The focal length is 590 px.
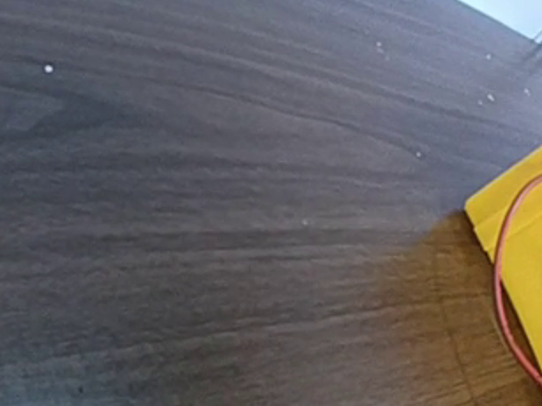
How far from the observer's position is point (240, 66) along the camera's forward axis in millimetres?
282

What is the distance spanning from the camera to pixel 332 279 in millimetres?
232

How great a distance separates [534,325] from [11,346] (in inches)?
10.12

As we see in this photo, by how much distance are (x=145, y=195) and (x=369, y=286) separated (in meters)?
0.101

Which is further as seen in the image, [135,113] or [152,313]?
[135,113]

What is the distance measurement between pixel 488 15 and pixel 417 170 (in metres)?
0.468

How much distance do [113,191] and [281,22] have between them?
0.181m

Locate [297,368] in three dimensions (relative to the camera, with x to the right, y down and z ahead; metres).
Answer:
(0.009, 0.056, 0.197)

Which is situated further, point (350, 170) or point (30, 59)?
point (350, 170)

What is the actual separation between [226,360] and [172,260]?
0.038 m

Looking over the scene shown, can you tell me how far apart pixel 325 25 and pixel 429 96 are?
89 mm

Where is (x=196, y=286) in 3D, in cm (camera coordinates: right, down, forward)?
(-2.4, 2.7, 19.2)

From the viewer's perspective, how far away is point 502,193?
1.014 feet

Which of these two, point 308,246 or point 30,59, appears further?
point 308,246

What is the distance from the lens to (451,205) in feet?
1.061

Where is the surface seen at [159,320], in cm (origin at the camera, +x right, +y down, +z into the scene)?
(-3.4, 3.6, 17.7)

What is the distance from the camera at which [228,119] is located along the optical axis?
25.3 centimetres

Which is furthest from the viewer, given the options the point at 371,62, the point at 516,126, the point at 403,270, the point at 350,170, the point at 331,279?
the point at 516,126

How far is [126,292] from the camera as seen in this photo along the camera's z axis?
17.6cm

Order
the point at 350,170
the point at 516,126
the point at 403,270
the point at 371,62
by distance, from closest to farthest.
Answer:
the point at 403,270 < the point at 350,170 < the point at 371,62 < the point at 516,126

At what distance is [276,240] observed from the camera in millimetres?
226

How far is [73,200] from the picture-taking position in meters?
0.184

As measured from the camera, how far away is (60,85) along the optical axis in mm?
210
